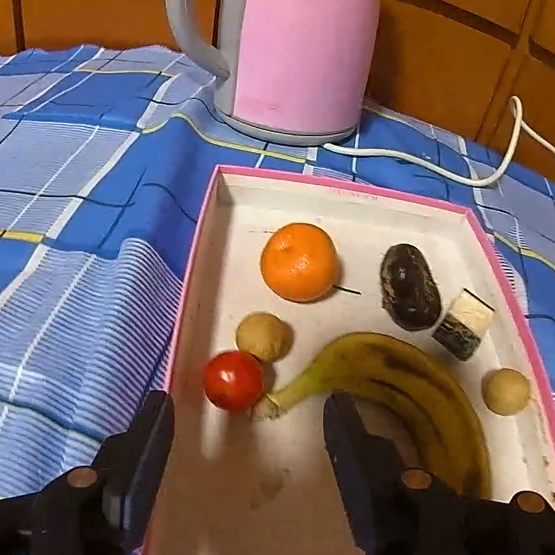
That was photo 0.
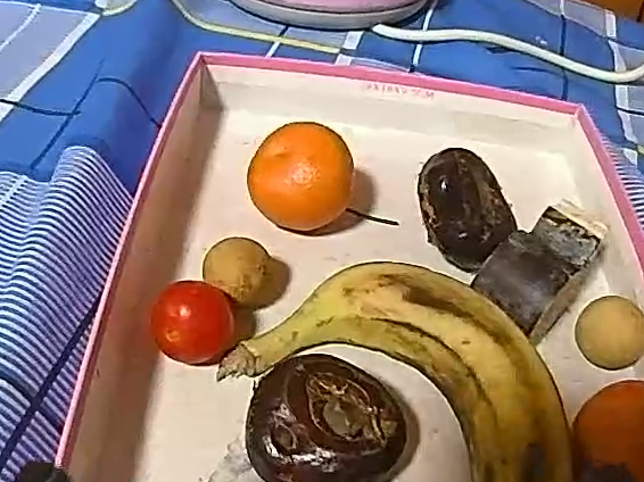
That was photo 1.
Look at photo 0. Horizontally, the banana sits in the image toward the right.
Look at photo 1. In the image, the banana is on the right.
